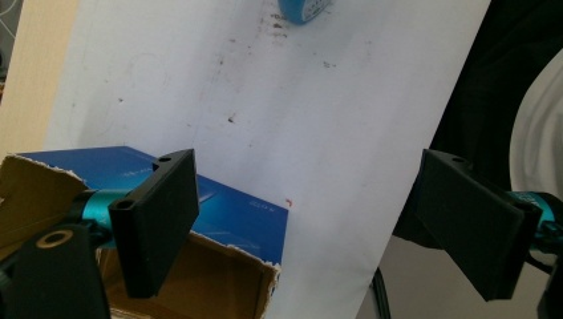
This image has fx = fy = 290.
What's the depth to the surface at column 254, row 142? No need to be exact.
39 centimetres.
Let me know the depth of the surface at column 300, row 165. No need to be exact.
39 centimetres.
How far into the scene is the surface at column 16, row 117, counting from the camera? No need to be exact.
43 centimetres.
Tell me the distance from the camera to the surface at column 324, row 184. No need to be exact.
39 centimetres.
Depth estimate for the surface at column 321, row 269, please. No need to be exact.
40 centimetres.
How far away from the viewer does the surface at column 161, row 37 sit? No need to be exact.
38 centimetres.
